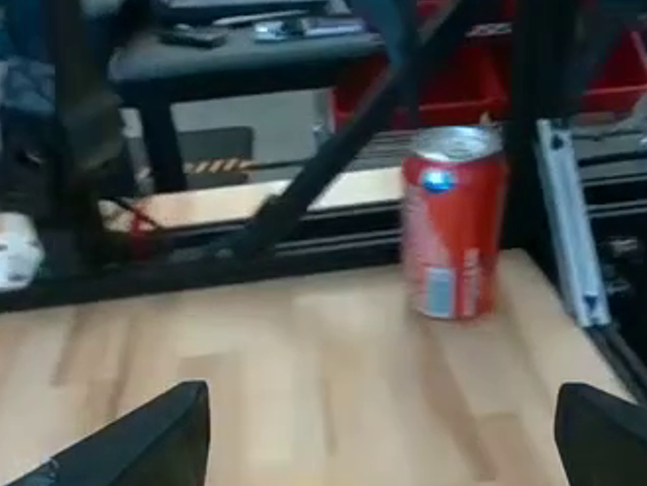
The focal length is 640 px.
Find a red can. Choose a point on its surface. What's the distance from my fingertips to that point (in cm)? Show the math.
Where the fingertips would meet: pixel (387, 409), depth ≈ 11.0 cm
Red can: pixel (455, 176), depth ≈ 38.1 cm
Ahead = object depth − fingertip depth = 38.1 − 11.0 = 27.1 cm
Right of the fingertips ≈ 6.6 cm
Down from the fingertips ≈ -9.2 cm
Total distance = √(ahead² + right² + down²) = √(27.1² + 6.6² + (-9.2)²) = 29.4 cm
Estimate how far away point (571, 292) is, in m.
0.448
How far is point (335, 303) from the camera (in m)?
0.478
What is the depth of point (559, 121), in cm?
45.8
